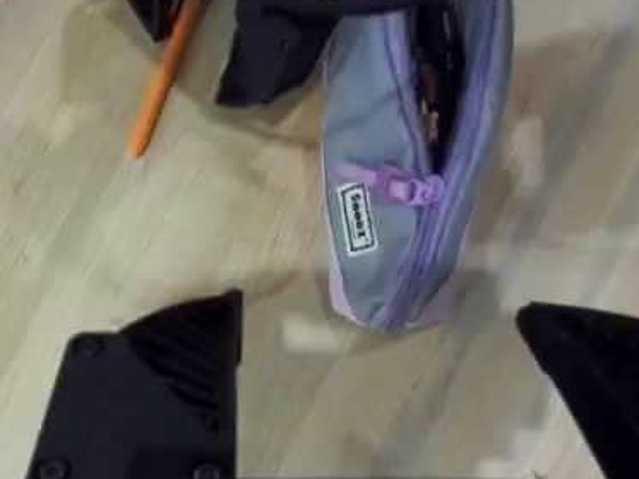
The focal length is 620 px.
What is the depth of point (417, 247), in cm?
30.6
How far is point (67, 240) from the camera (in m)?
0.41
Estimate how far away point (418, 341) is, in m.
0.37
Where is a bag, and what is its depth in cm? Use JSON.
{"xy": [401, 197], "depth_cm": 29.9}
